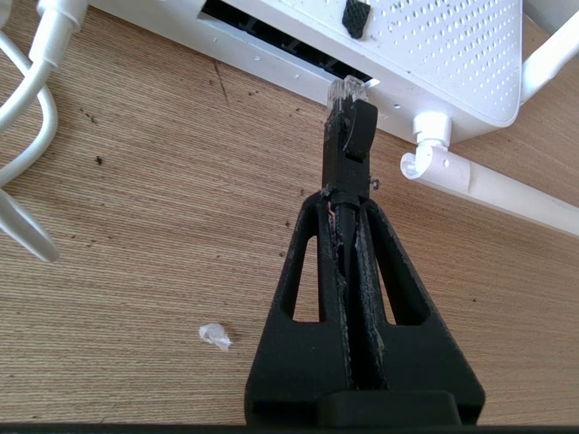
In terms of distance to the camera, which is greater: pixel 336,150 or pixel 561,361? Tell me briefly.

The farther one is pixel 561,361.

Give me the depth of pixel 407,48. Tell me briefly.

0.125 meters or so.

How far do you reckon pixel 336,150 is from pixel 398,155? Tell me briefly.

I get 0.067 meters.

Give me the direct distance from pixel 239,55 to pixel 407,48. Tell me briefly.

Looks like 0.054 meters.

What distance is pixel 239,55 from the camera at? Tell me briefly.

Pixel 239,55 sits about 0.126 meters away.

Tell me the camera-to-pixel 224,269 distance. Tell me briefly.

0.125 meters from the camera.

